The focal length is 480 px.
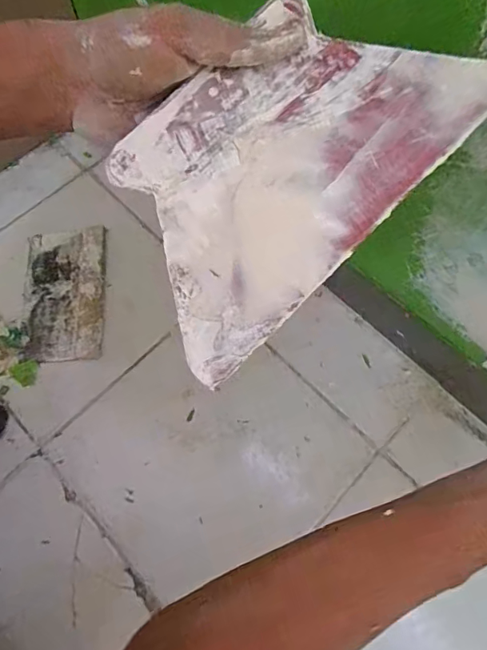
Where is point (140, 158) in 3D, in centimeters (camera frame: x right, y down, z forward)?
(-5.6, -9.0, 25.0)

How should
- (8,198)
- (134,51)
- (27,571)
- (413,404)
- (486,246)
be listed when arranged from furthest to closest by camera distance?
(8,198) → (413,404) → (27,571) → (486,246) → (134,51)

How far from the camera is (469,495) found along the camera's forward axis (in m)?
0.369

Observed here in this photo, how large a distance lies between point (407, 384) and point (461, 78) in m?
0.460

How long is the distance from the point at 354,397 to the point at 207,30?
0.502 m

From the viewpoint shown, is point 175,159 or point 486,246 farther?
point 486,246

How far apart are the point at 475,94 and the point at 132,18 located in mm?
180

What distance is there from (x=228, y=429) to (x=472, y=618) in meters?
0.328

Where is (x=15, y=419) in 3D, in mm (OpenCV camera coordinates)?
(-288, 116, 610)

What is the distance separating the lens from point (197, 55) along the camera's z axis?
9.19 inches

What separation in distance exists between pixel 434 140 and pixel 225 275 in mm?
130

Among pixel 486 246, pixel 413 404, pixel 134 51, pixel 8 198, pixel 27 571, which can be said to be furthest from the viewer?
pixel 8 198

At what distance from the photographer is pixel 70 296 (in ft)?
2.155

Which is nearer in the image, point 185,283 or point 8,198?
point 185,283

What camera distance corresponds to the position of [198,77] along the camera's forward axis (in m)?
0.250

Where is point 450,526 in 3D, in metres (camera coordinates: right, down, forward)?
(0.148, 0.142, 0.358)

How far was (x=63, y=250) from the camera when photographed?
68.6cm

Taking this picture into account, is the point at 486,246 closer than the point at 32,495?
Yes

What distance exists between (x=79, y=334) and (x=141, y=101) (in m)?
0.438

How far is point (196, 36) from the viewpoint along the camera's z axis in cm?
22.6

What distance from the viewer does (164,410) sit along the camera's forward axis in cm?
62.6

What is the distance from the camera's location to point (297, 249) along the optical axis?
24.1 centimetres

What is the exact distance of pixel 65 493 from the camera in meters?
0.587
